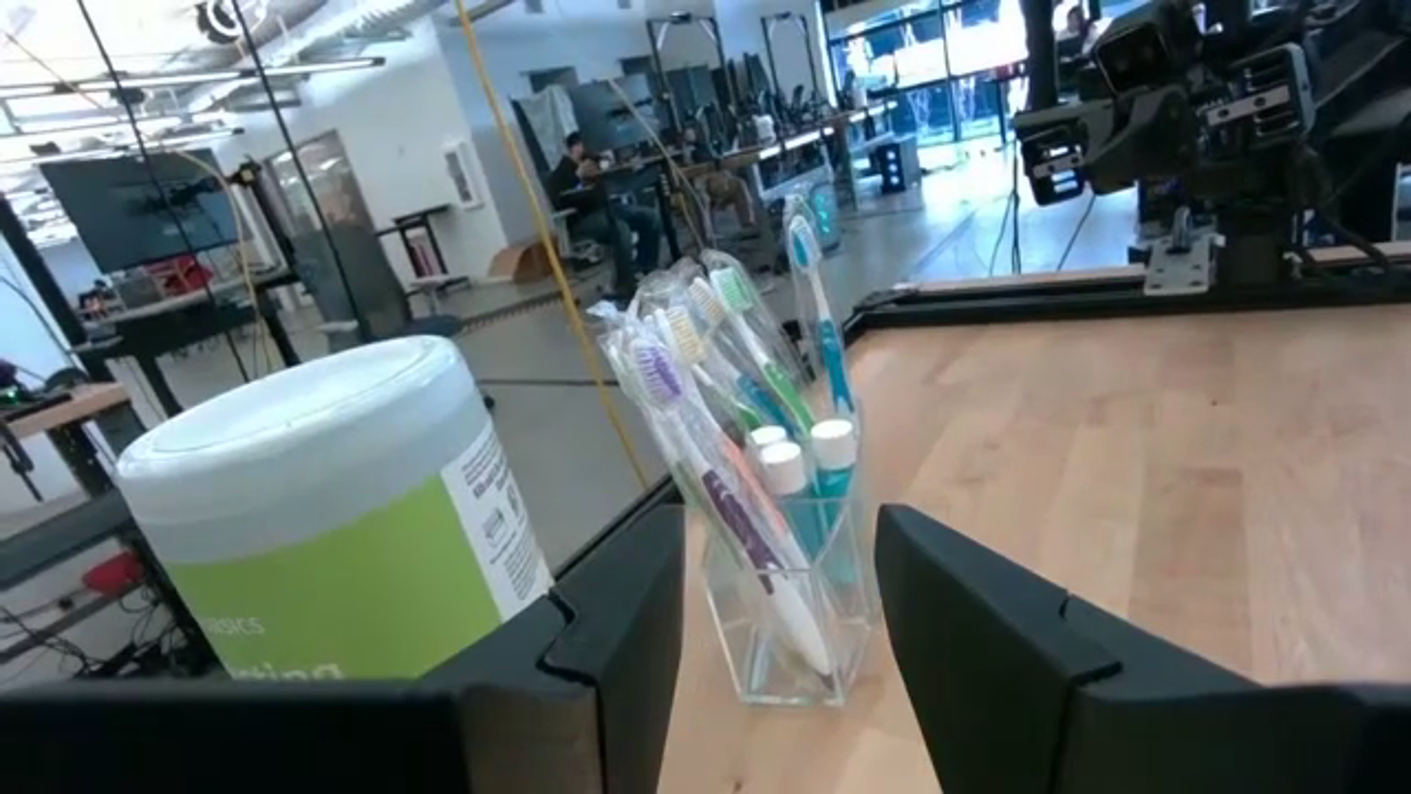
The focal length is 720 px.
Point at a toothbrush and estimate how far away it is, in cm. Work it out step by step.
Pixel: (658, 378)
Edge pixels: (635, 348), (819, 674)
Size in the image = sqrt((819 - 635)**2 + (674 - 348)**2) = 374 px
Actual size ~ 17.0 cm
Depth = focal length * actual size / size in the image = 720 * 17.0 / 374 = 32.7 cm
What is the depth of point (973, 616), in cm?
7.4
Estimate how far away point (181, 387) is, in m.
2.767
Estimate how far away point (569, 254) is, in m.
4.940
